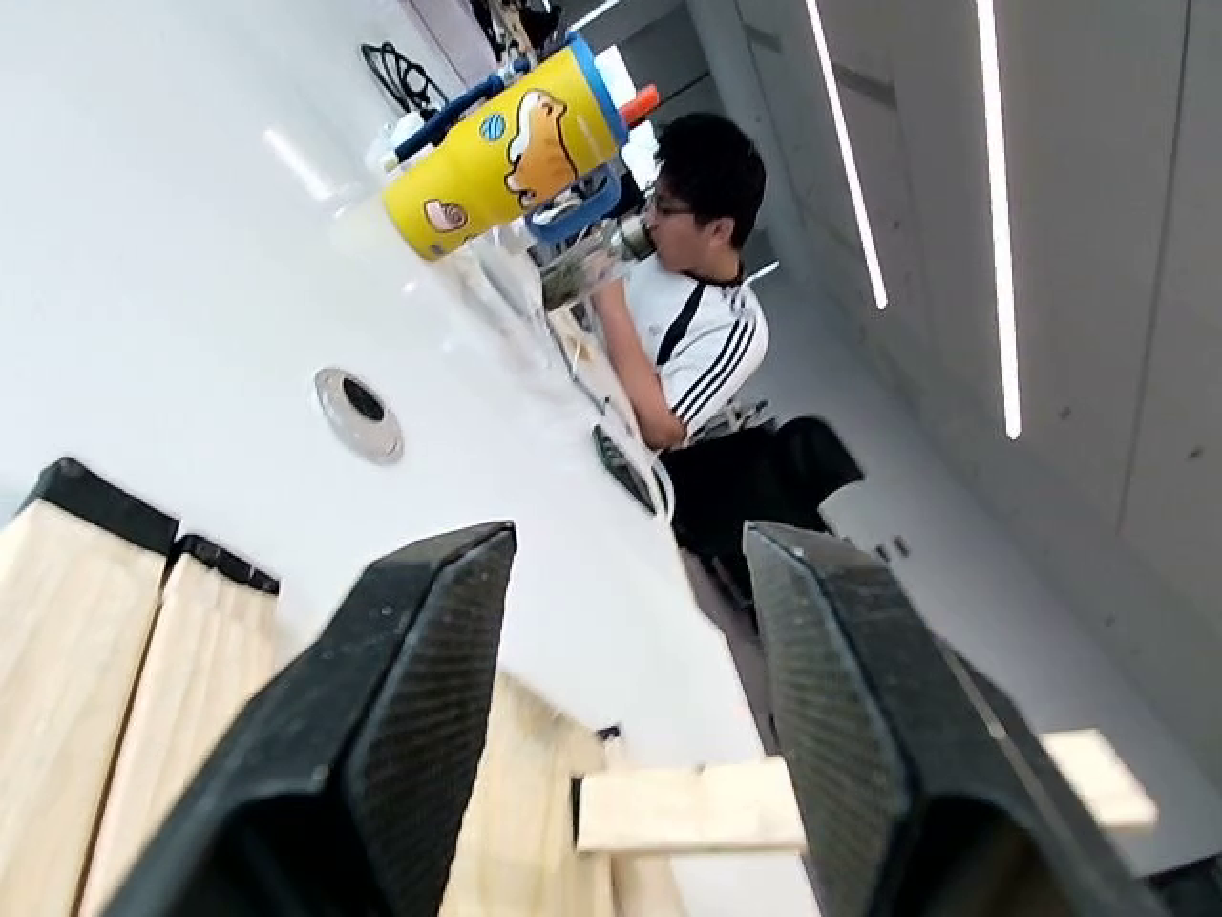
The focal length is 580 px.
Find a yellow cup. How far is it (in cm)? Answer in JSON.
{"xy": [548, 128], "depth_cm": 45.8}
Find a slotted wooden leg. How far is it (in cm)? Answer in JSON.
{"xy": [79, 581], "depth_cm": 14.6}
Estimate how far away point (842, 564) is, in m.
0.072
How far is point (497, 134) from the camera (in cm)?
46.3
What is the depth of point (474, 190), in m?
0.481
